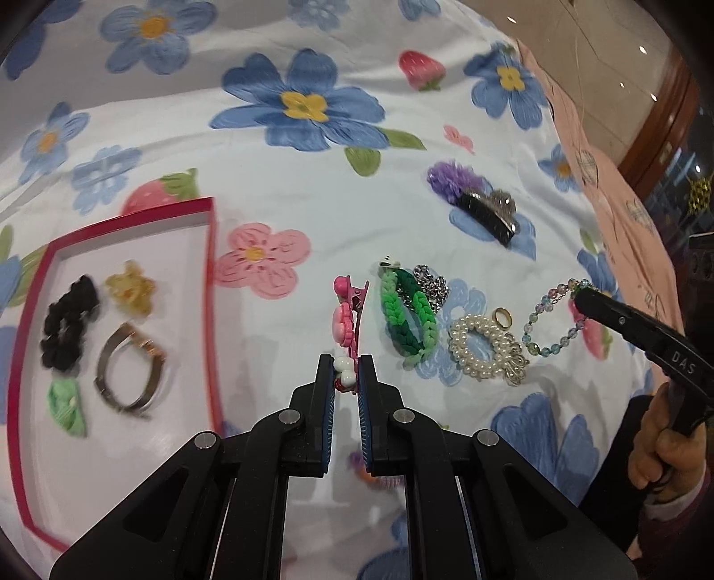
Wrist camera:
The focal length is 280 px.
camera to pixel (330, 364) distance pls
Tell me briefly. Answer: It's about 11.0 cm away.
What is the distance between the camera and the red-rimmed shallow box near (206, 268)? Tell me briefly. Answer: Roughly 17.1 cm from the viewpoint.
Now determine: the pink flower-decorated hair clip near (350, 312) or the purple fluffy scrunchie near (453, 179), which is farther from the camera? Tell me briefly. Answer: The purple fluffy scrunchie lies farther out.
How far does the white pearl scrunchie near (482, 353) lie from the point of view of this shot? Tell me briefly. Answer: Its depth is about 21.0 cm.
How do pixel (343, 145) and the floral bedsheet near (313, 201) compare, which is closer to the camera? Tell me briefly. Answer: Should be the floral bedsheet near (313, 201).
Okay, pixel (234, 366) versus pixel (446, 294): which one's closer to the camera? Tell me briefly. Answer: Pixel (234, 366) is closest.
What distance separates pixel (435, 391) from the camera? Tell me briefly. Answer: It's about 18.3 cm away.
